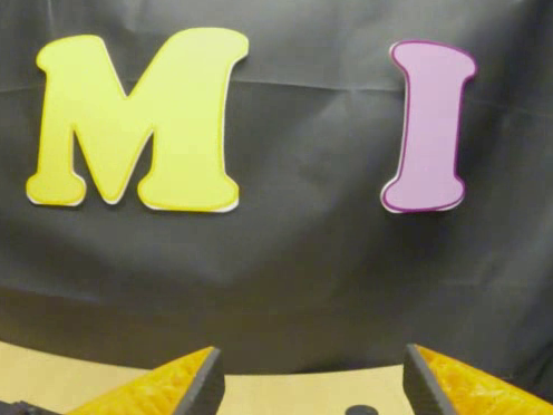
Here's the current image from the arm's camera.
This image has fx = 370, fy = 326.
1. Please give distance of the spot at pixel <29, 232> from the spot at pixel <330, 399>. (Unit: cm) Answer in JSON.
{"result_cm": 65.5}
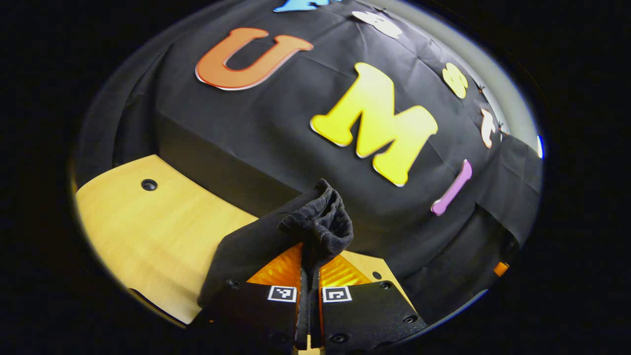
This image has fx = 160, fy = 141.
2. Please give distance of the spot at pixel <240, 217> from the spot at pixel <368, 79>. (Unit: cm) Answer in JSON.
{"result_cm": 57.8}
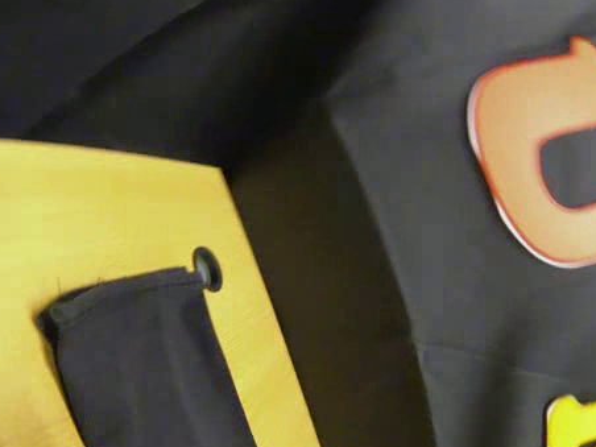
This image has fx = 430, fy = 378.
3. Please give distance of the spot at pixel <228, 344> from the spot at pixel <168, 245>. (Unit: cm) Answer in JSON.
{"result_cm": 14.2}
